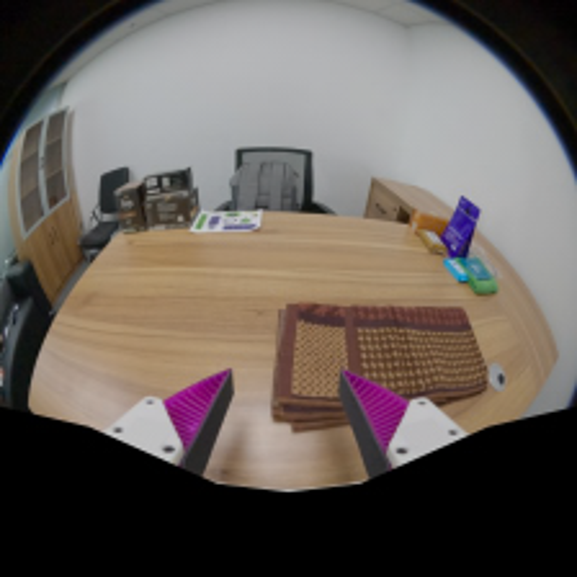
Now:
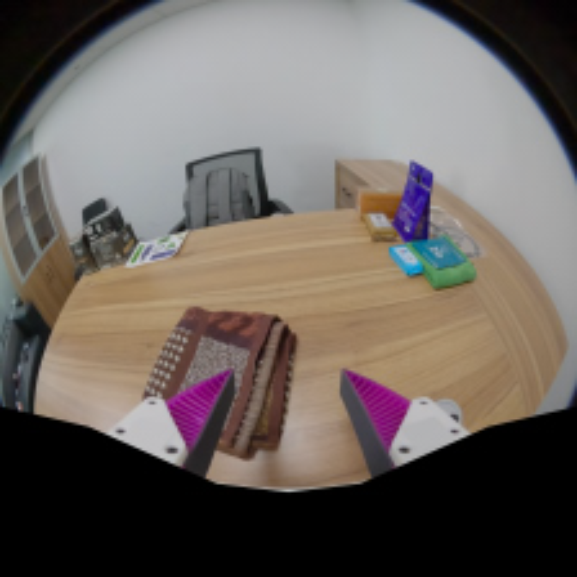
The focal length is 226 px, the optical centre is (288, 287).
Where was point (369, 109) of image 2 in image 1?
[404, 135]
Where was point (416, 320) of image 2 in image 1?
[469, 312]
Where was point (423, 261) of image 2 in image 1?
[468, 273]
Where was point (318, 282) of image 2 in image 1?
[403, 275]
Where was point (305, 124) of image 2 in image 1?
[345, 138]
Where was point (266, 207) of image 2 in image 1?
[308, 207]
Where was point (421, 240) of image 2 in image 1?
[462, 258]
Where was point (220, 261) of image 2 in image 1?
[311, 244]
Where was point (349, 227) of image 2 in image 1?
[409, 238]
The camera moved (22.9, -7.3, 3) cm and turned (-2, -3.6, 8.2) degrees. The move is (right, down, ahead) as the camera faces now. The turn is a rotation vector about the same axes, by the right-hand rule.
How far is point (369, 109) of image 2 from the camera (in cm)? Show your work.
Match in image 1: (404, 135)
Lens distortion: too large to triangulate
Estimated depth ~ 120.2 cm
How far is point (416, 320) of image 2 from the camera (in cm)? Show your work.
Match in image 1: (469, 312)
Lens distortion: too large to triangulate
Estimated depth ~ 33.2 cm
